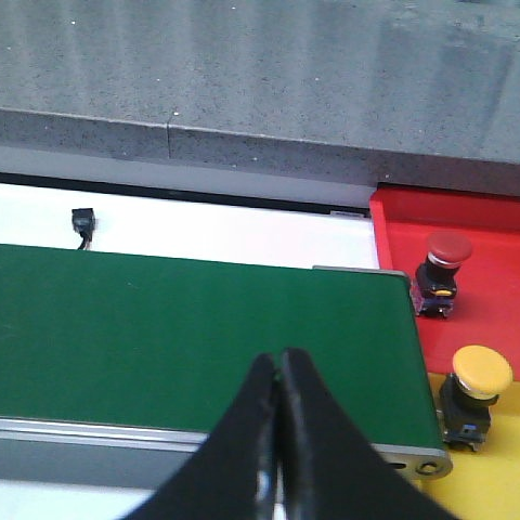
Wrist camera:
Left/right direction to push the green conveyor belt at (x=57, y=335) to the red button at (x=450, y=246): right.
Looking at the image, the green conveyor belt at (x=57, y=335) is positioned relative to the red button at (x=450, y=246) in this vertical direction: down.
